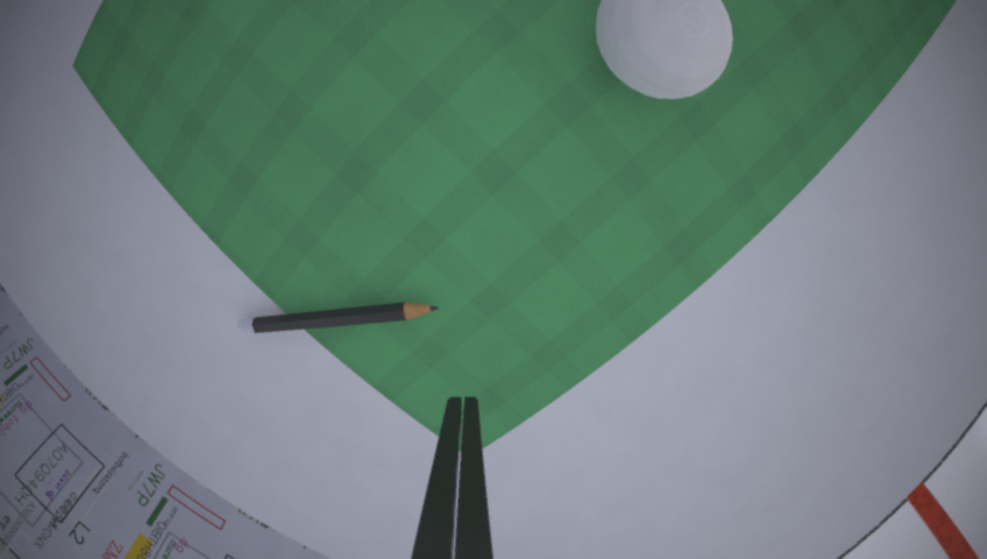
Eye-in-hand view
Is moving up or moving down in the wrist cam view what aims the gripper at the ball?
up
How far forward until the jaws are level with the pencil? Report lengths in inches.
1.5
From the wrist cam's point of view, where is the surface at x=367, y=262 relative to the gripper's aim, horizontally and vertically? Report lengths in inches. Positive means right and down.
-1.6, -0.9
